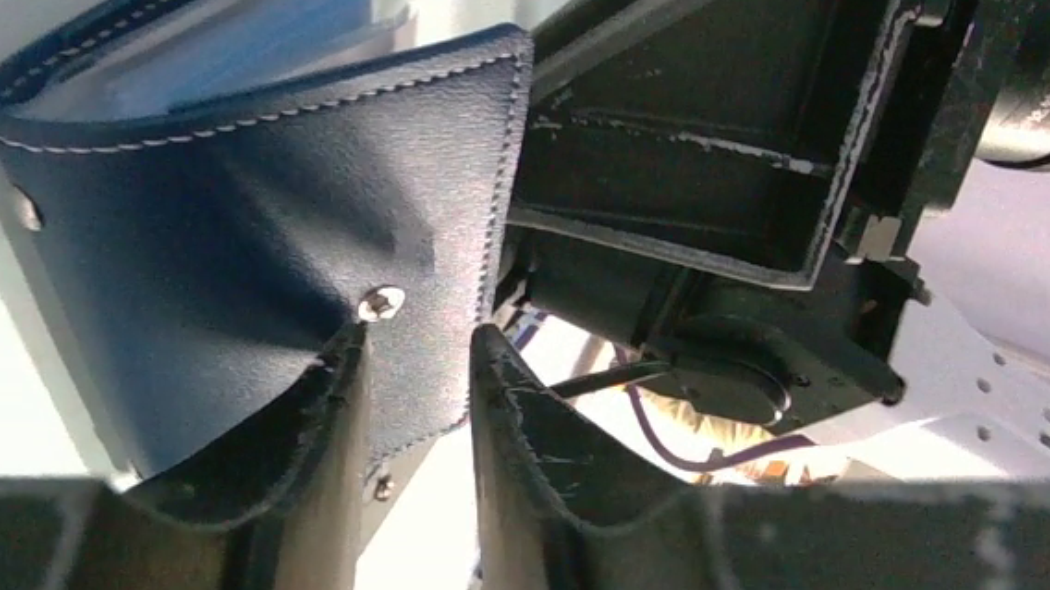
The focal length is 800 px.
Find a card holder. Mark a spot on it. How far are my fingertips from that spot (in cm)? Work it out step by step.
Where the fingertips would meet: at (418, 342), depth ≈ 14.9 cm
Card holder: at (276, 200), depth ≈ 11.4 cm
Ahead = object depth − fingertip depth = 11.4 − 14.9 = -3.5 cm
Right of the fingertips ≈ -2.0 cm
Down from the fingertips ≈ -2.5 cm
Total distance = √(ahead² + right² + down²) = √((-3.5)² + (-2.0)² + (-2.5)²) = 4.7 cm
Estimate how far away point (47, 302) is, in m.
0.13
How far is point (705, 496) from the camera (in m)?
0.03
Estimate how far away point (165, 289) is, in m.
0.12
